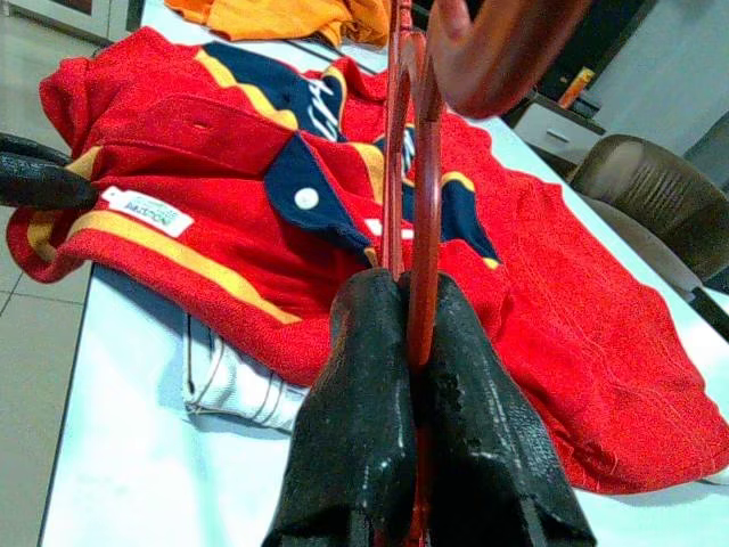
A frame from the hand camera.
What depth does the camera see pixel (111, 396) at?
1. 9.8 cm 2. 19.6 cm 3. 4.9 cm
2. 19.6 cm
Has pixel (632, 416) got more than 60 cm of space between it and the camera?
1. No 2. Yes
1. No
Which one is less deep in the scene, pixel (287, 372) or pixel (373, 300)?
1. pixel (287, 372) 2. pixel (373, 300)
2. pixel (373, 300)
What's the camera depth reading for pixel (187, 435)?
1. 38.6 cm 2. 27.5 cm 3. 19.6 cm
3. 19.6 cm
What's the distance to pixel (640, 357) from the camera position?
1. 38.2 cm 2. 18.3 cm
1. 38.2 cm
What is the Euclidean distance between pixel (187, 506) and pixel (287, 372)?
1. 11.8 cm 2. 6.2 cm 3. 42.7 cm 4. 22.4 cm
2. 6.2 cm
